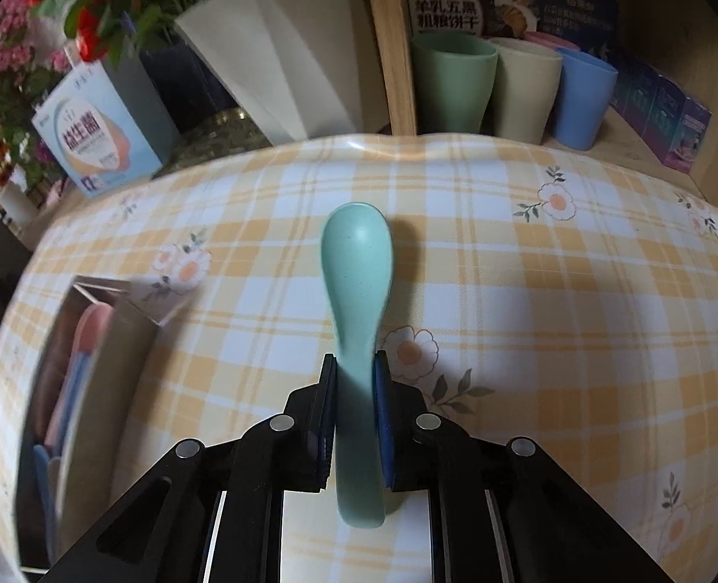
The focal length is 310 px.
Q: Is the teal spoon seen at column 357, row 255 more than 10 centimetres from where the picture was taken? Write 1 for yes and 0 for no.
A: 1
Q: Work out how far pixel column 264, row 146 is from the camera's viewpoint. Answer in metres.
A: 0.32 metres from the camera.
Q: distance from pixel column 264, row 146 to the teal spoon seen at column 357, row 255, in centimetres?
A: I'd say 25 centimetres.
